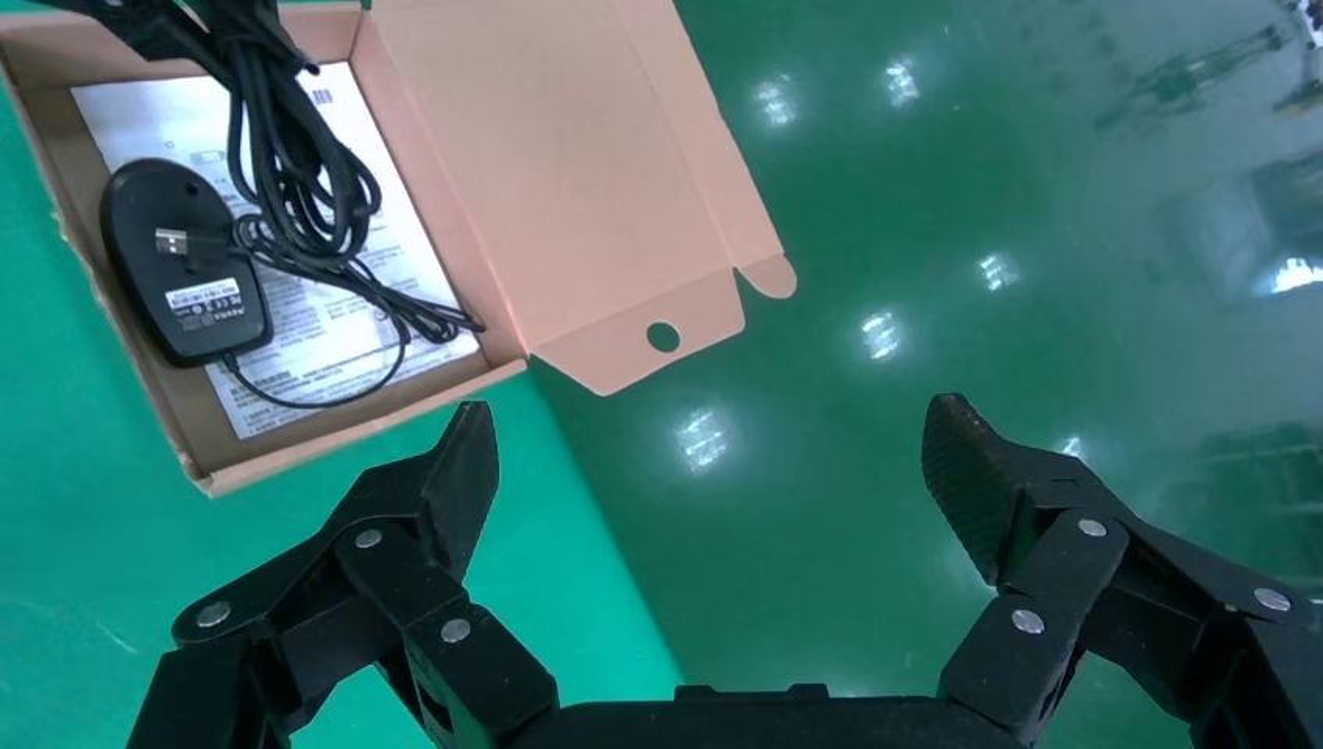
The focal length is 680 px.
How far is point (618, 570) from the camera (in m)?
0.479
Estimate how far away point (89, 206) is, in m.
0.355
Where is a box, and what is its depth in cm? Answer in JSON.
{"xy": [562, 172], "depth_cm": 44.0}
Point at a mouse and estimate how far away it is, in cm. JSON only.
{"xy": [184, 266], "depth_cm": 35.8}
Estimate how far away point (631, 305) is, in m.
0.451
